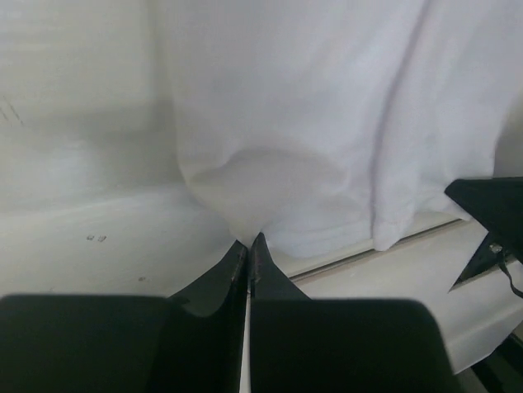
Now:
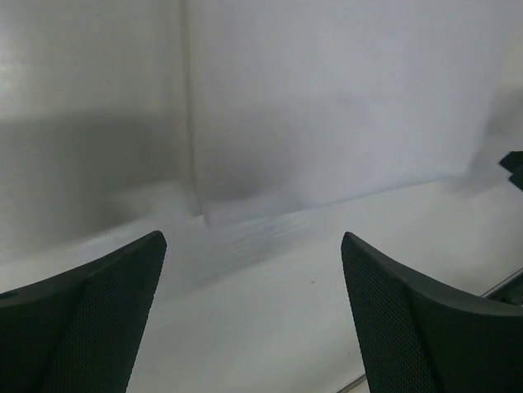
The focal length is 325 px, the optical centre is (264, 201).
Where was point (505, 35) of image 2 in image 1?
out of view
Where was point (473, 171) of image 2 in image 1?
out of view
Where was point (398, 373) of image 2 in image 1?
on the gripper
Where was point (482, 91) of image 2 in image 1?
out of view
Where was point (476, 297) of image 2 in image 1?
on the gripper
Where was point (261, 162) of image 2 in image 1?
out of view
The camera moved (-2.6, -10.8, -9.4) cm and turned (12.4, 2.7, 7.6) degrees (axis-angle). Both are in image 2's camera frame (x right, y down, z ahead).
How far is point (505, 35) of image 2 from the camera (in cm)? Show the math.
In image 1: out of view, so can't triangulate
Depth by eye ≈ 26.5 cm
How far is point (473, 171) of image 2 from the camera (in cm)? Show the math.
In image 1: out of view, so can't triangulate
Depth by eye ≈ 31.8 cm
